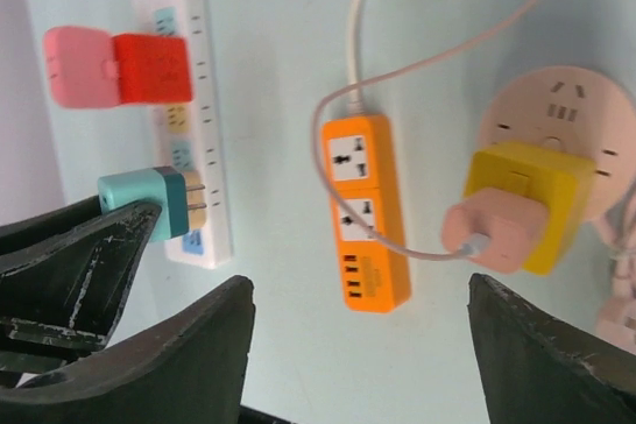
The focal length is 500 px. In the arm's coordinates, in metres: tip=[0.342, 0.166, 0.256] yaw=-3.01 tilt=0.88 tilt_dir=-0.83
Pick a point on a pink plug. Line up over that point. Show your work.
Pink plug: pixel (494, 213)
Spot straight below the gripper: (493, 226)
Gap right in the image ≈ -0.001 m
Gap up in the image ≈ 0.005 m
Image right, in the arm's axes = (cos(yaw), sin(yaw)) = (cos(-3.01), sin(-3.01)) = (-0.991, -0.131)
Image up, in the arm's axes = (-sin(yaw), cos(yaw)) = (0.131, -0.991)
Move = gap right × image right + gap up × image up = -0.001 × (-0.991, -0.131) + 0.005 × (0.131, -0.991) = (0.002, -0.005) m
New position = tip + move = (0.342, 0.166) + (0.002, -0.005) = (0.344, 0.161) m
Distance to move = √(0.002² + (-0.005)²) = 0.005 m
Lined up already (within 0.02 m)? 0.005 < 0.02, so yes
